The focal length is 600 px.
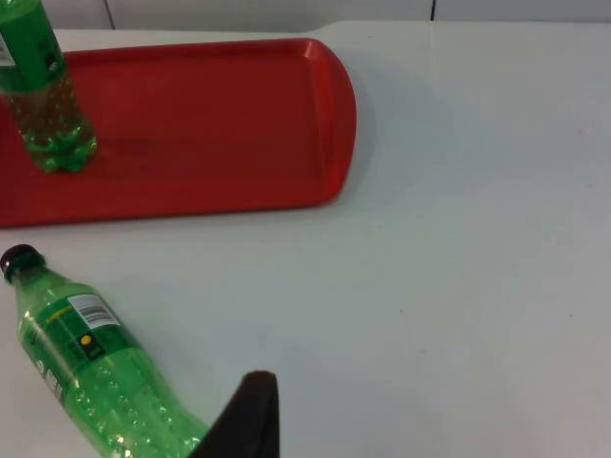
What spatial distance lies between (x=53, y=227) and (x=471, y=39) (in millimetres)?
486

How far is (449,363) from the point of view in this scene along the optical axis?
1.386 ft

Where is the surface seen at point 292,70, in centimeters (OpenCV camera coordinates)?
(-1.4, -17.2, 66.0)

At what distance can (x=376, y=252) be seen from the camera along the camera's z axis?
19.35 inches

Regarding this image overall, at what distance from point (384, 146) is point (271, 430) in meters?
0.504

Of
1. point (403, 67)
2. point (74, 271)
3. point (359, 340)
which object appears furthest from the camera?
point (403, 67)

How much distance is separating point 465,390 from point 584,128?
31.1 cm

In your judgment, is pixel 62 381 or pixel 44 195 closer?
pixel 62 381

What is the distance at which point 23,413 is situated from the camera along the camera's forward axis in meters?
0.412

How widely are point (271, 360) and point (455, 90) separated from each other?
361 mm

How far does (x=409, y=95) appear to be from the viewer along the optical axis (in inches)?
24.76

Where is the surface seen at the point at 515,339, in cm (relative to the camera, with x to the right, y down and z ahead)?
(15.1, 8.0, 43.3)

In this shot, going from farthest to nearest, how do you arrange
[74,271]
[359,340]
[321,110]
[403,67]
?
[403,67] → [321,110] → [74,271] → [359,340]

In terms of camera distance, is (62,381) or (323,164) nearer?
(62,381)

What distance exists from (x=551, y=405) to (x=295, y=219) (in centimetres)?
24.5

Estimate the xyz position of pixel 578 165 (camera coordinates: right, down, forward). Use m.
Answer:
(0.246, -0.057, 0.548)

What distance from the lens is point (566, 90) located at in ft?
2.039

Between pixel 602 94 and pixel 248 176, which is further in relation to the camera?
pixel 602 94

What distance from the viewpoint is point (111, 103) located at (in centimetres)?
63.4

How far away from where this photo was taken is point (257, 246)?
1.644 ft

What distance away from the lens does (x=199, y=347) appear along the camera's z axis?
440 mm

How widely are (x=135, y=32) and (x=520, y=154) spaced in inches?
18.35

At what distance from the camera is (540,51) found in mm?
669
